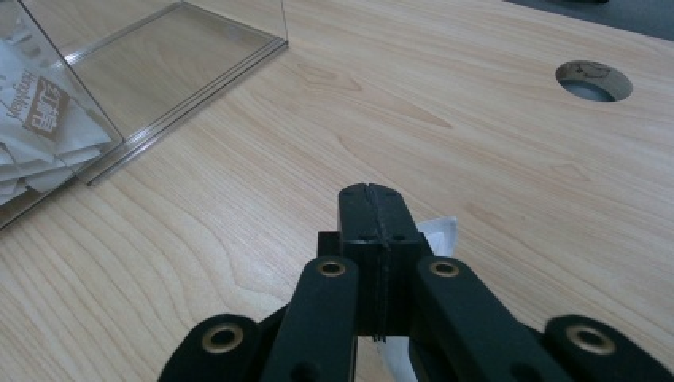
(1) Depth ordering question: the spot at (59, 142) in front of the spot at (393, 285) relative to the camera? (yes/no)
Solution: no
(2) Tell me how far into the scene the spot at (468, 293) sits, measured from the camera. Report lengths in millimeters. Tell me briefly.
Solution: That's 63 mm.
(3) How much distance separates the camera from the spot at (439, 26) (millimeters)? Tell me briefly.
Solution: Somewhere near 305 mm.
